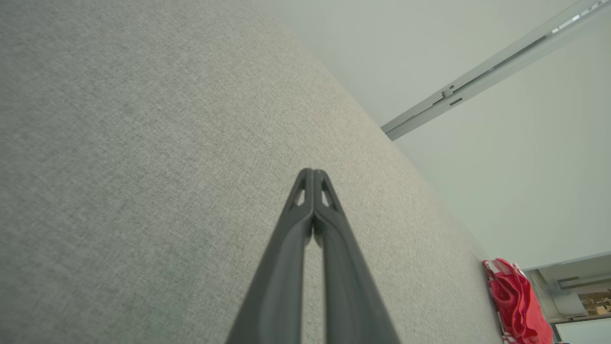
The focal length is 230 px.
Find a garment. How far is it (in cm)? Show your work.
Pixel: (515, 301)
Endpoints: (496, 308), (536, 296)
Size in pixels = √((536 - 496)² + (308 - 296)²) = 42 px
True size ≈ 7.1 cm
Distance = focal length · true size / size in pixels = 230 · 7.1 / 42 = 38.9 cm
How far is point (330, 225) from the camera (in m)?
0.071
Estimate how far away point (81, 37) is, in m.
0.139
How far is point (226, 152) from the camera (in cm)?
17.2
